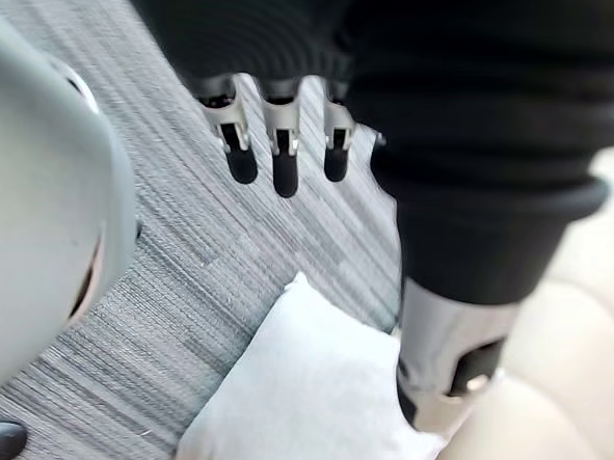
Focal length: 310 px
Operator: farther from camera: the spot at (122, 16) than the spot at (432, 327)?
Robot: yes
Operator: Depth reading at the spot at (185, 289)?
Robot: around 21.9in
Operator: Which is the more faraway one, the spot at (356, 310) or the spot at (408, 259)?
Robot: the spot at (356, 310)
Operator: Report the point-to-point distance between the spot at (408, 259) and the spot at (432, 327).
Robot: around 0.7in
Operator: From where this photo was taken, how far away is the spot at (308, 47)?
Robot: around 2.6in
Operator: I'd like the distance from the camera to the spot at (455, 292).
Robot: around 2.6in
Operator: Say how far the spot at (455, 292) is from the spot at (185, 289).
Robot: around 21.9in
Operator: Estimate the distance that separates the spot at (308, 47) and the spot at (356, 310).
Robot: around 28.0in
